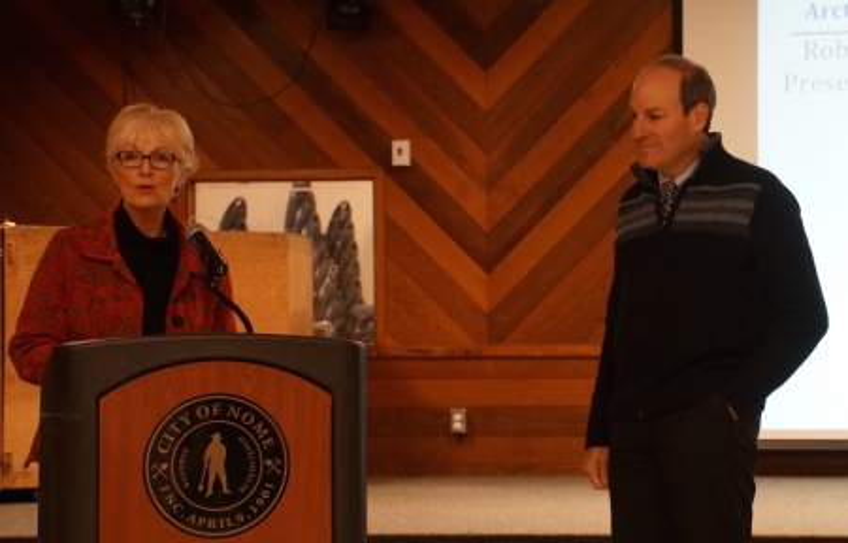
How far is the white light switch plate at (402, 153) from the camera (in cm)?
746.9
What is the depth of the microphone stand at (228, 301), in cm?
349.9
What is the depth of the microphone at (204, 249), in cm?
356.3
